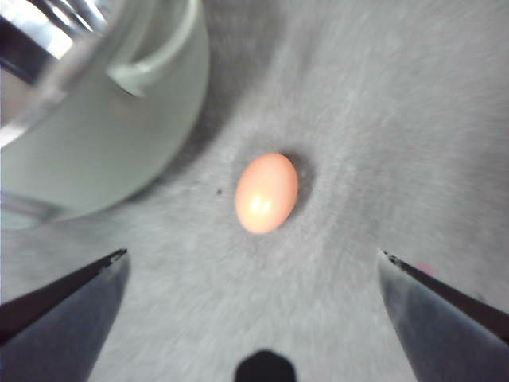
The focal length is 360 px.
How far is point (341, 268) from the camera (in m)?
0.25
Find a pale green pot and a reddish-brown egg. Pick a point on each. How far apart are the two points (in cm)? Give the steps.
Pale green pot: at (104, 135), depth ≈ 21.2 cm
Reddish-brown egg: at (266, 193), depth ≈ 24.2 cm
Offset across the image ≈ 10.2 cm
Depth offset = 24.2 − 21.2 = 3.0 cm
Total distance = √(offset across the image² + depth offset²) = √(10.2² + 3.0²) = 10.6 cm
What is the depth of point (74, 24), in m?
0.30
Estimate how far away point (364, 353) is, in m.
0.24
